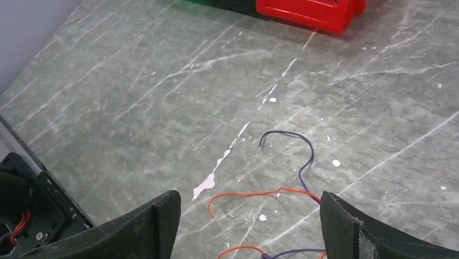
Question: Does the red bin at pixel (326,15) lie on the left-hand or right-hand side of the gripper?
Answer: Right.

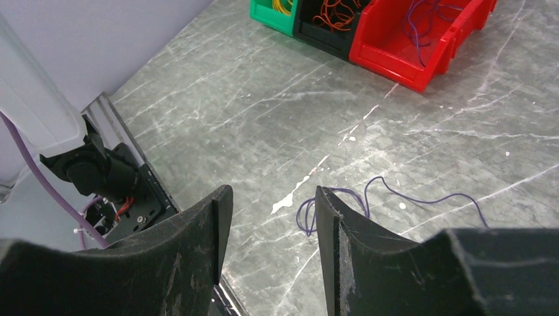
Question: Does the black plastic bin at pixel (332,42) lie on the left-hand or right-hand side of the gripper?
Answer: Right.

